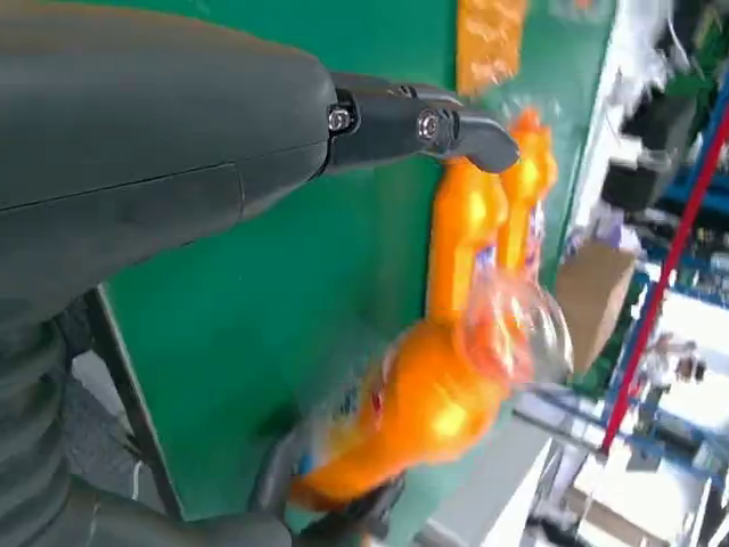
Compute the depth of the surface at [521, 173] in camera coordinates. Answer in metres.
0.501

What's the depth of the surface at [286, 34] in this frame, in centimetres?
28.9

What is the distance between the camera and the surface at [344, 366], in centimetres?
45.8

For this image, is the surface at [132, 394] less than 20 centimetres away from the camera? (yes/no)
no

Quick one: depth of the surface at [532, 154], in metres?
0.501

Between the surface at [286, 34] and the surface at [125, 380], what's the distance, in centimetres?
22.3

